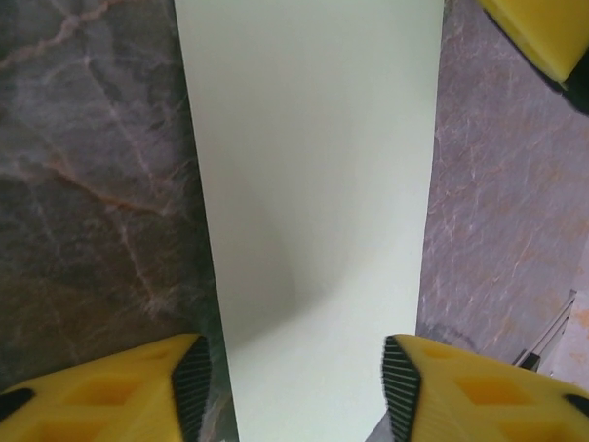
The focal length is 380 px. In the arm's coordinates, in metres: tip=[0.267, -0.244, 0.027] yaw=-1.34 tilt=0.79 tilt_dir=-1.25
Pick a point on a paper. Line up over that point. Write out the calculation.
Paper: pixel (311, 70)
Where the gripper would land: (255, 322)
Error right in the picture ~ 0.023 m
Error up in the picture ~ 0.062 m
Picture right, in the arm's axes = (cos(yaw), sin(yaw)) = (cos(-1.34), sin(-1.34)) = (0.229, -0.973)
Picture up, in the arm's axes = (-sin(yaw), cos(yaw)) = (0.973, 0.229)
Move = error right * picture right + error up * picture up = 0.023 * (0.229, -0.973) + 0.062 * (0.973, 0.229) = (0.066, -0.008) m
New position = tip + move = (0.267, -0.244) + (0.066, -0.008) = (0.333, -0.252) m
Length of the move = sqrt(0.066**2 + (-0.008)**2) = 0.066 m
Lined up before moving (within 0.02 m)? 0.066 >= 0.02, so no
